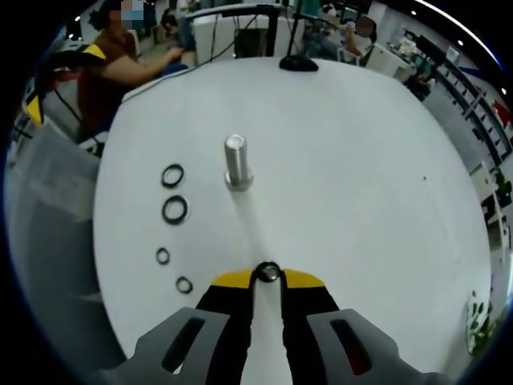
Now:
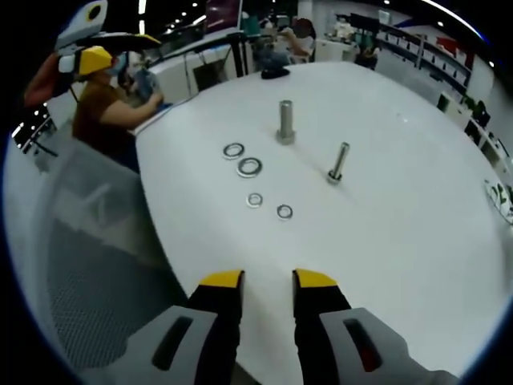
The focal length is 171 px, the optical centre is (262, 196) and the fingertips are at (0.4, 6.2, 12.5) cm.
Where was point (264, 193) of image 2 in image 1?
[173, 253]
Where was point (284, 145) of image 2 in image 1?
[231, 190]
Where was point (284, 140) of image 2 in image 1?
[233, 186]
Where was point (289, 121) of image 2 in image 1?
[241, 167]
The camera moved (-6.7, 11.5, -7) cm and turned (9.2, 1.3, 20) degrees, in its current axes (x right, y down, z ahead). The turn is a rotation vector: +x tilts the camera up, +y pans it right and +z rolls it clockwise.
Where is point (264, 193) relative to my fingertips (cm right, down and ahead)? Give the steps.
Match in image 1: (173, 253)
Lens distortion: too large to triangulate
Depth by eye ~ 20.7 cm
Right of the camera = (x - centre x) * depth / focal length = (264 - 262) * 20.7 / 171 = 0.2 cm
Down from the camera = (y - centre y) * depth / focal length = (193 - 196) * 20.7 / 171 = -0.4 cm
From the fingertips = (right, down, depth) - fingertips = (0.2, -0.4, 20.7) - (0.4, 6.2, 12.5) = (-0.2, -6.6, 8.2) cm
Between the fingers? no
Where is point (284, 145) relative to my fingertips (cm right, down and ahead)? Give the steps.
Match in image 1: (231, 190)
Lens distortion: small
Corrected for the turn = (231, 190) rotated by (-9.2, -1.3, -20) degrees = (231, 229)
Disparity in y = 229 - 145 = 84 px
Pixels from centre = 229 - 196 = 33 px
Depth = (focal length * move down - pixels from centre * move ahead) / disparity = (171 * 11.5 - 33 * (-7)) / 84 = (1966.5 - (-231)) / 84 = 2197.5 / 84 = 26.2 cm
Right of the camera ~ 3.5 cm
Down from the camera ~ -8.1 cm
From the fingertips = (right, down, depth) - fingertips = (3.5, -8.1, 26.2) - (0.4, 6.2, 12.5) = (3.1, -14.3, 13.7) cm
Between the fingers? no
